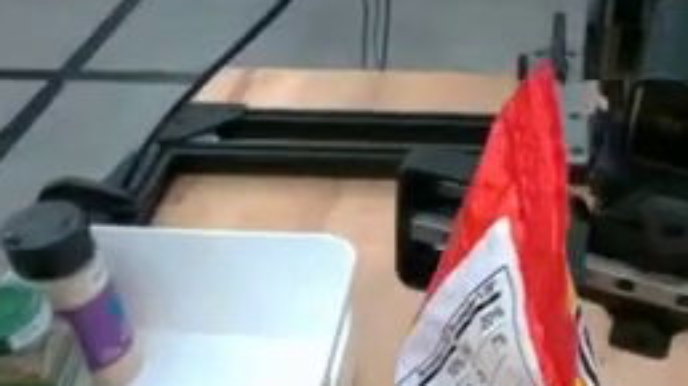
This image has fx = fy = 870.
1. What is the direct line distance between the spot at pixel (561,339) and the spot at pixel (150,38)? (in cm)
298.5cm
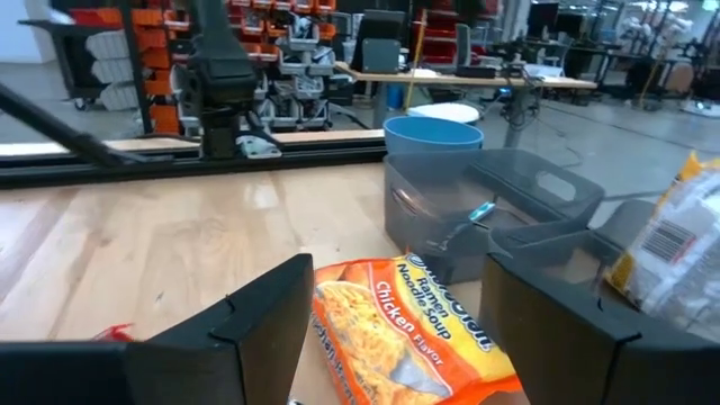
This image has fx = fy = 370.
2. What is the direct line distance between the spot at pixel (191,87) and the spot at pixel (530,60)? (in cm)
327.2cm
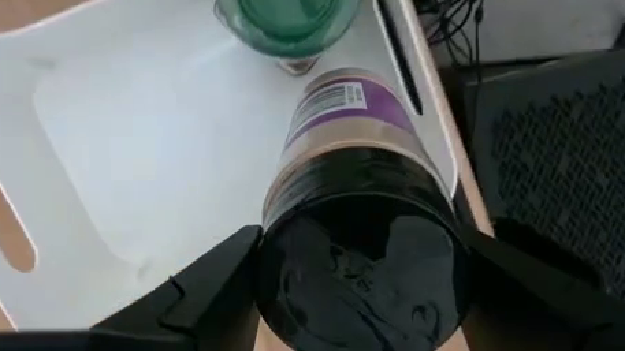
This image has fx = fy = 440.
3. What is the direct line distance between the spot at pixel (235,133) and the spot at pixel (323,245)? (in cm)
17.4cm
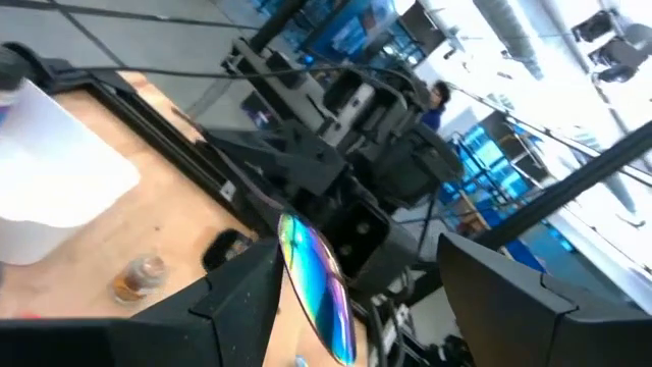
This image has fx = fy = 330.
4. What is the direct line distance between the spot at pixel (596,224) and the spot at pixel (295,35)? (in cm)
501.3cm
